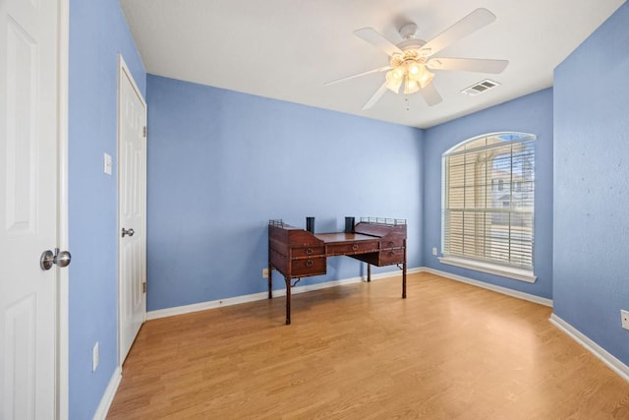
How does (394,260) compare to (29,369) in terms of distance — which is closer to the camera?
(29,369)

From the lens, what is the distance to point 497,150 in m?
3.46

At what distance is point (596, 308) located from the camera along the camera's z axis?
196 cm

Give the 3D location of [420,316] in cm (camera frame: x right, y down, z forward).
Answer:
(109, 109, 260)

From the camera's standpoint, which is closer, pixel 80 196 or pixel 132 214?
pixel 80 196

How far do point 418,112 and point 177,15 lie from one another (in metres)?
3.04

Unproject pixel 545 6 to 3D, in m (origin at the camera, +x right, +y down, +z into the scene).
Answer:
(1.56, -1.37, 1.70)

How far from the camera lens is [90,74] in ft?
4.06

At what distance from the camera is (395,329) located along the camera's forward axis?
7.66 ft

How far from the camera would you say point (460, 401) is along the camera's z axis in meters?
1.47

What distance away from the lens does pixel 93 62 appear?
1272mm

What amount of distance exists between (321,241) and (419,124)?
2851 millimetres

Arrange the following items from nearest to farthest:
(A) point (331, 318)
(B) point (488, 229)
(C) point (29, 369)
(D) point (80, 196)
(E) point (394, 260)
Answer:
(C) point (29, 369), (D) point (80, 196), (A) point (331, 318), (E) point (394, 260), (B) point (488, 229)

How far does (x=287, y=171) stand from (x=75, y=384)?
8.37 feet

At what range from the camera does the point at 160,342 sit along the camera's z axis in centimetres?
210

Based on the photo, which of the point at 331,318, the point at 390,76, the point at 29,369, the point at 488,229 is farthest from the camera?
the point at 488,229

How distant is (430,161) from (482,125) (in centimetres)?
91

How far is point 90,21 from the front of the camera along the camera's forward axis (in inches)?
48.8

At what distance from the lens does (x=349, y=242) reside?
2.74 m

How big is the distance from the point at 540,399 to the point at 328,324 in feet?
4.99

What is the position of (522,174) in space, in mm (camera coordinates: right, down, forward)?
(2625, -447, 3189)

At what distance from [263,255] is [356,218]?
1.46 metres

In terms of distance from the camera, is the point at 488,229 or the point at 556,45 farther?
the point at 488,229
